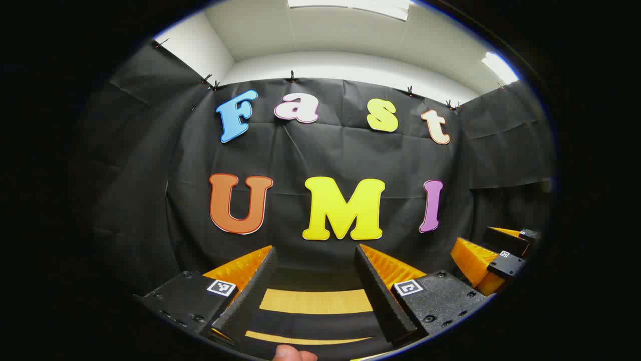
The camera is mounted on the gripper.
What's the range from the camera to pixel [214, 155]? 23.8 inches
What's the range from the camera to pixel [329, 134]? 24.7 inches
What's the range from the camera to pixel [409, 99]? 28.3 inches
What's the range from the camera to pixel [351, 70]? 33.2 inches
